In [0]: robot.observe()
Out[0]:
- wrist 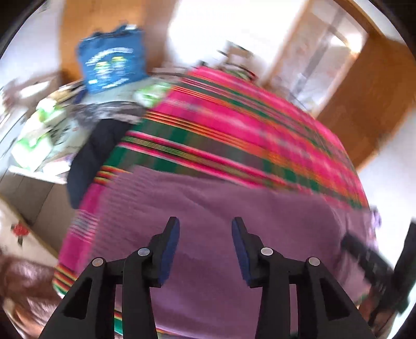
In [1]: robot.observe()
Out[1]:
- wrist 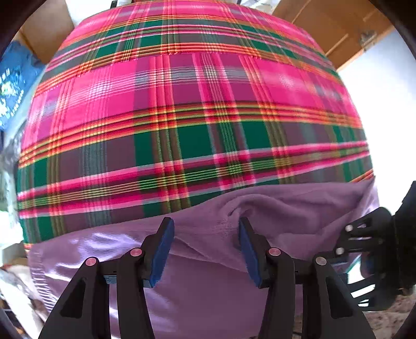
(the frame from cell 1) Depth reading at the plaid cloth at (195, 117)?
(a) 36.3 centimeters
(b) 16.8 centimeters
b

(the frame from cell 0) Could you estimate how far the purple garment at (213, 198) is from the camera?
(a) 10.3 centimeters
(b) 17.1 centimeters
b

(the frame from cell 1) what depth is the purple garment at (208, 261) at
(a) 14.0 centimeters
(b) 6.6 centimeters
a

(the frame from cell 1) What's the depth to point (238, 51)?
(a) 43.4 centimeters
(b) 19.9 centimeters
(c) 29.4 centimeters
b

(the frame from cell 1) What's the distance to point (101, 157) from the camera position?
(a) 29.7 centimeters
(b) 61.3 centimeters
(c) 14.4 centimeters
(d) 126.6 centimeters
c

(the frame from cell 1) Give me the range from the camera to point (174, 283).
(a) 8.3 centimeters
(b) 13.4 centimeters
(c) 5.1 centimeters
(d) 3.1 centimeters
b

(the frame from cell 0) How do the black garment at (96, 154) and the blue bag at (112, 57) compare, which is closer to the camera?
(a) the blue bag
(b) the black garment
b

